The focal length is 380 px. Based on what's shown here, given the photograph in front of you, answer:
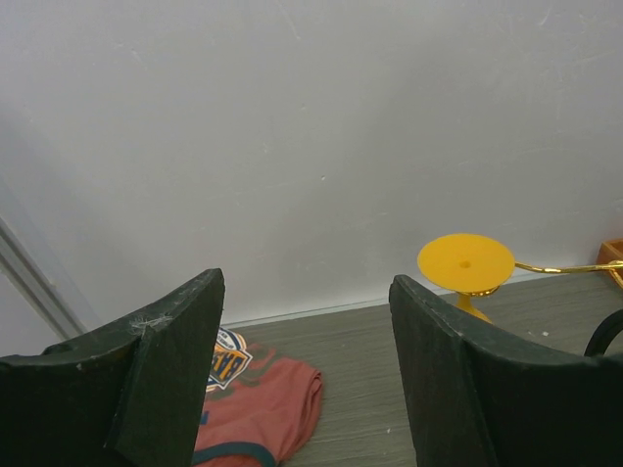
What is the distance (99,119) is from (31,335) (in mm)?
372

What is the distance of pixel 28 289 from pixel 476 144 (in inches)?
27.85

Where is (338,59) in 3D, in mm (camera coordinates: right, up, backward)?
(32, 207, -455)

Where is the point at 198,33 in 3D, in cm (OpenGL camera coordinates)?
(-12.9, 22.8, -43.7)

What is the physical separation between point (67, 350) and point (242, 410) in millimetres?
482

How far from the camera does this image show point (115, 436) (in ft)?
0.226

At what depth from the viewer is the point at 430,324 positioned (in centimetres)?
10.1

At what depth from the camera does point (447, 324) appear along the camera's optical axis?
0.093 meters

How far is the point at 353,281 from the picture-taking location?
2.116ft

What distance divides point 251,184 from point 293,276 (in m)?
0.177

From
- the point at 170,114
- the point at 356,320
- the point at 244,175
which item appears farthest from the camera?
the point at 356,320

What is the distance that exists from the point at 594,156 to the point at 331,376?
0.480 metres

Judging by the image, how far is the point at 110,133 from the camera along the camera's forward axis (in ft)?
1.632

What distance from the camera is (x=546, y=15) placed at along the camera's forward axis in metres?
0.433

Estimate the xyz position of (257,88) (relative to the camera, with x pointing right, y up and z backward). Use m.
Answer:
(-0.067, 0.178, -0.471)

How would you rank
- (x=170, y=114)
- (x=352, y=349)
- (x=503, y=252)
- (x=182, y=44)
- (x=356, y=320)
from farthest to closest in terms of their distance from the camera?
(x=356, y=320)
(x=352, y=349)
(x=170, y=114)
(x=182, y=44)
(x=503, y=252)

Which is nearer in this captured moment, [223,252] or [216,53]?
[216,53]

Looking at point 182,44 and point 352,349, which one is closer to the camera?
point 182,44

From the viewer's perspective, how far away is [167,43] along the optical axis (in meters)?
0.441

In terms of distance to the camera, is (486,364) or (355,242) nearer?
(486,364)

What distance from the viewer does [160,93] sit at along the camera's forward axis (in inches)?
18.56

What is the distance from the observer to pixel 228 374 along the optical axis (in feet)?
1.844

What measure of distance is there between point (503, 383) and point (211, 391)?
0.552 meters
